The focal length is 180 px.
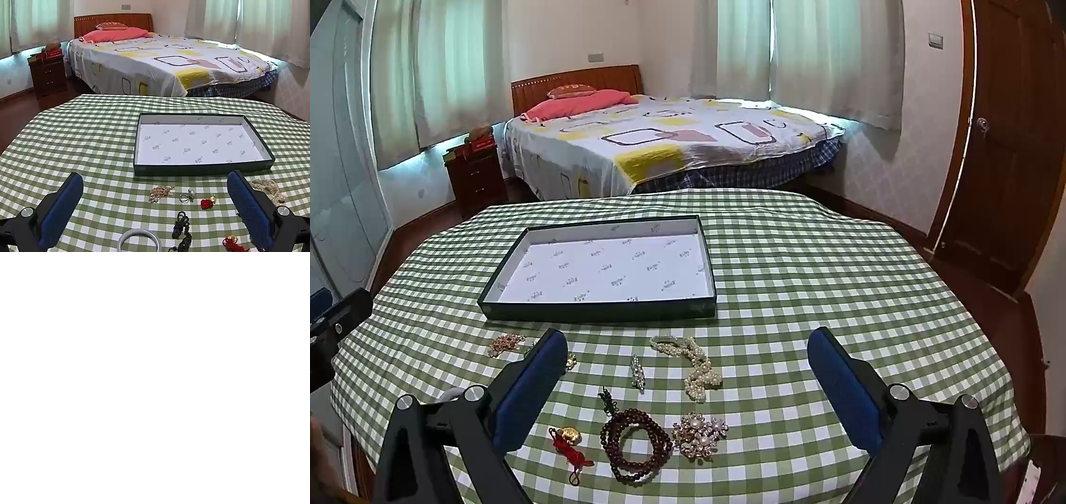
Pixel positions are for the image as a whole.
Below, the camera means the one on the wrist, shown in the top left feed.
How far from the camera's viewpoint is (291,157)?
0.397m

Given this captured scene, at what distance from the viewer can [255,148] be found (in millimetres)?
435

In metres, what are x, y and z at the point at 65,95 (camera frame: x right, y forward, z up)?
(-1.071, 1.940, 0.360)

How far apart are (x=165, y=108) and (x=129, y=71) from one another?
491mm

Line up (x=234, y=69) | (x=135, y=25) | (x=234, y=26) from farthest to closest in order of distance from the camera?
(x=135, y=25), (x=234, y=26), (x=234, y=69)

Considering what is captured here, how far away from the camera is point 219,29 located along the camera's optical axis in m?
1.775

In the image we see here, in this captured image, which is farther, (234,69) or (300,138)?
(234,69)

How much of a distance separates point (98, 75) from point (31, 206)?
1275 millimetres

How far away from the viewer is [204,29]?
192.3 cm

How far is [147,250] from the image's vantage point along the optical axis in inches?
8.99

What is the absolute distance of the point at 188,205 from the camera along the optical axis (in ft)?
0.996

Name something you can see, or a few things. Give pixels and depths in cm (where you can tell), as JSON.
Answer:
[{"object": "green-and-white checked cloth", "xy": [65, 138], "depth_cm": 46.1}, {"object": "small red ornament", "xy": [206, 202], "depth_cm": 29.6}, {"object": "pale bangle", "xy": [139, 248]}, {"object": "shallow dark-walled tray", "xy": [204, 168], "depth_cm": 35.0}, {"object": "red knotted charm", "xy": [235, 245], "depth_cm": 22.1}, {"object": "silver ring", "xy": [187, 195]}]

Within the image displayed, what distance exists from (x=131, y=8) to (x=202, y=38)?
136.3cm

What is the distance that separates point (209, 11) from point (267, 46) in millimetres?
830

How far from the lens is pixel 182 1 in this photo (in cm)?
211.0

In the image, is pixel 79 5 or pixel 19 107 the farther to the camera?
pixel 79 5

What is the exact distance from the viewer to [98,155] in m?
0.412

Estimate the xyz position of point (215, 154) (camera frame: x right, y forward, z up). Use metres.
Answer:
(0.149, 0.421, -0.070)
